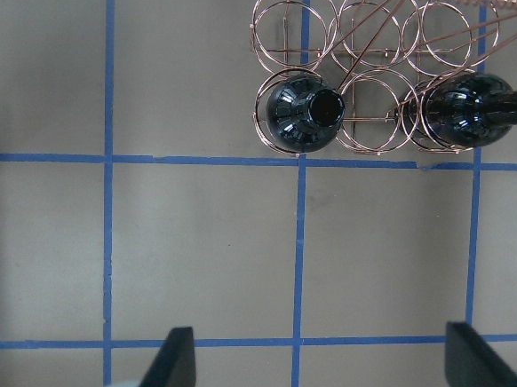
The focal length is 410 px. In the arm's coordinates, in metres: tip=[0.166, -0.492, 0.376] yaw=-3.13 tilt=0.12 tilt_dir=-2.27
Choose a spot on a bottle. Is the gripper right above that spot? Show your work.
Bottle: at (305, 110)
Going straight down, the gripper lands at: (274, 225)
Gap right in the picture ~ 0.012 m
Gap up in the picture ~ 0.108 m
Picture right, in the arm's axes = (cos(yaw), sin(yaw)) = (cos(-3.13), sin(-3.13)) = (-1.000, -0.012)
Picture up, in the arm's axes = (-sin(yaw), cos(yaw)) = (0.012, -1.000)
Move = gap right * picture right + gap up * picture up = 0.012 * (-1.000, -0.012) + 0.108 * (0.012, -1.000) = (-0.011, -0.108) m
New position = tip + move = (0.166, -0.492) + (-0.011, -0.108) = (0.155, -0.600) m
Length of the move = sqrt((-0.011)**2 + (-0.108)**2) = 0.109 m
Lined up (within 0.02 m)? 0.109 >= 0.02, so no
